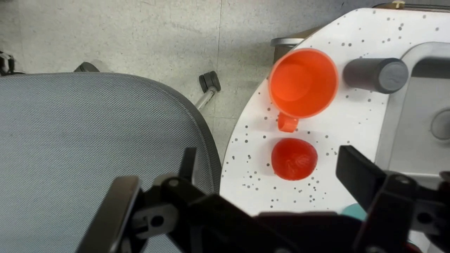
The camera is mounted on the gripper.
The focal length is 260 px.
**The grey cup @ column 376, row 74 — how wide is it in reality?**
About 2.8 cm

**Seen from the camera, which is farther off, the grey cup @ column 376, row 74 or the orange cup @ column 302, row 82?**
The orange cup

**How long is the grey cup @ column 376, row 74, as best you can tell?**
About 5.7 cm

